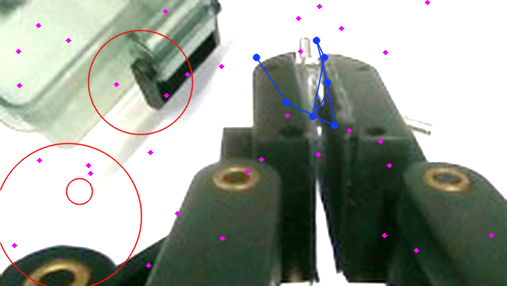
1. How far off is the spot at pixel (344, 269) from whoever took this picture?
It's roughly 8.9 cm from the lens.
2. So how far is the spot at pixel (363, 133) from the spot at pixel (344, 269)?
The distance is about 2.4 cm.
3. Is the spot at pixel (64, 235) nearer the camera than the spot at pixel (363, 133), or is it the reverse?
The spot at pixel (363, 133), it seems.
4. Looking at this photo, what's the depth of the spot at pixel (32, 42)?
Close to 15.2 cm.
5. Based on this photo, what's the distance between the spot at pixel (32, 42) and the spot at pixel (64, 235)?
It's about 5.5 cm.
